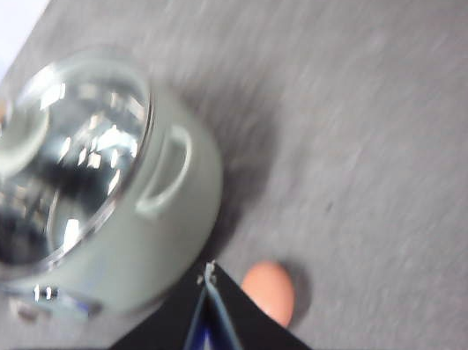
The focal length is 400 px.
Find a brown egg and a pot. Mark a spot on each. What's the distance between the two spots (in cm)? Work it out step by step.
Brown egg: at (268, 284), depth ≈ 31.5 cm
Pot: at (88, 207), depth ≈ 47.4 cm
Offset in the image plane ≈ 19.8 cm
Depth offset = 47.4 - 31.5 = 15.9 cm
Total distance = √(offset in the image plane² + depth offset²) = √(19.8² + 15.9²) = 25.4 cm
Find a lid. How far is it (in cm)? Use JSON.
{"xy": [58, 155], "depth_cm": 45.0}
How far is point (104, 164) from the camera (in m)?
0.47
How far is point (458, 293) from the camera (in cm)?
27.4
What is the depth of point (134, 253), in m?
0.32
